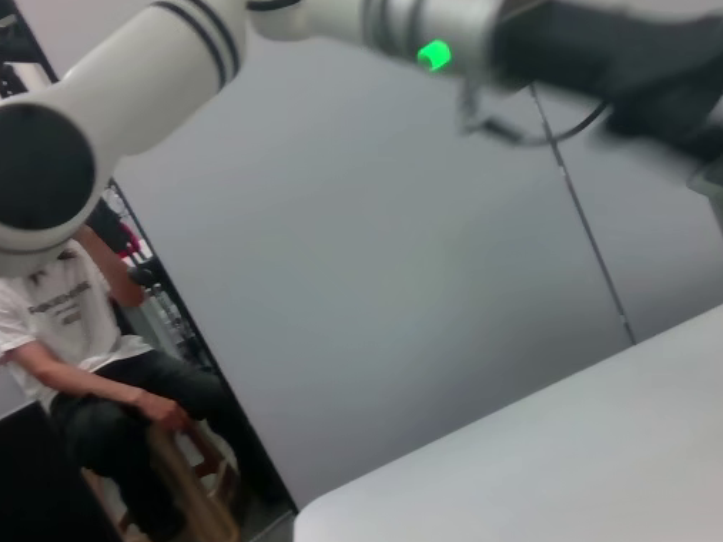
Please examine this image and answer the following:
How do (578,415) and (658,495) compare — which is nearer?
(658,495)

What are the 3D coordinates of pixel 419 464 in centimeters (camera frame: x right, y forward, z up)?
(5.1, 75.1, -16.9)

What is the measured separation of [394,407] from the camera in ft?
2.885

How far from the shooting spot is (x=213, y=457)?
8.690ft

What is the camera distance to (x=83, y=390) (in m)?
2.411

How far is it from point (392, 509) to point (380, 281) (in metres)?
0.233

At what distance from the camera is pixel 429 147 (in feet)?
2.654

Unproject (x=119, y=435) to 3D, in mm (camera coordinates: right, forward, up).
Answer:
(-668, 2411, -456)

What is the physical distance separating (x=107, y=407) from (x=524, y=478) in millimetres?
1961

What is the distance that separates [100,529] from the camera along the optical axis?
0.650 metres

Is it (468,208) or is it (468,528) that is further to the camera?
(468,208)

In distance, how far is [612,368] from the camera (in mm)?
745

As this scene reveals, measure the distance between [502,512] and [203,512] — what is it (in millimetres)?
1967

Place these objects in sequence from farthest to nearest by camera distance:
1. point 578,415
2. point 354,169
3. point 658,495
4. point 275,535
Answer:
1. point 275,535
2. point 354,169
3. point 578,415
4. point 658,495

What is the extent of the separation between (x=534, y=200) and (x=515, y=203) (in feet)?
0.058

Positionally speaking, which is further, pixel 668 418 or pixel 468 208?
pixel 468 208

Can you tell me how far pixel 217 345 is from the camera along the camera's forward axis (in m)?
0.869

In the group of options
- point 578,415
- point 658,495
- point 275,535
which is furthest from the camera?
point 275,535

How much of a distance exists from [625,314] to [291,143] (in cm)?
36.5

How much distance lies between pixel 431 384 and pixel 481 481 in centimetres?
20.2

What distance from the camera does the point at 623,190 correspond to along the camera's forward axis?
81.4cm

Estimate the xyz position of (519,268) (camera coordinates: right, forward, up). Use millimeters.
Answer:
(154, 837, 2)

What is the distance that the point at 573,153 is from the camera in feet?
2.646
